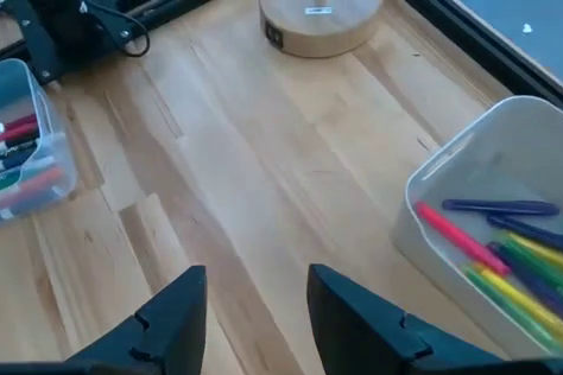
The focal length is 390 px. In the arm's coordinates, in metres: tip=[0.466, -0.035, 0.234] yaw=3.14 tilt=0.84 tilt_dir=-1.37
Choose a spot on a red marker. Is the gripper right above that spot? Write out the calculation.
Red marker: pixel (474, 249)
Where the gripper would land: (300, 360)
Error right in the image ≈ 0.150 m
Error up in the image ≈ 0.083 m
Image right, in the arm's axes = (cos(yaw), sin(yaw)) = (cos(3.14), sin(3.14)) = (-1.000, 0.002)
Image up, in the arm's axes = (-sin(yaw), cos(yaw)) = (-0.002, -1.000)
Move = error right × image right + error up × image up = 0.150 × (-1.000, 0.002) + 0.083 × (-0.002, -1.000) = (-0.150, -0.083) m
Target = tip + move = (0.466, -0.035) + (-0.150, -0.083) = (0.316, -0.118) m
Distance to move = √((-0.150)² + (-0.083)²) = 0.171 m
Lined up (within 0.02 m)? 0.171 ≥ 0.02, so no
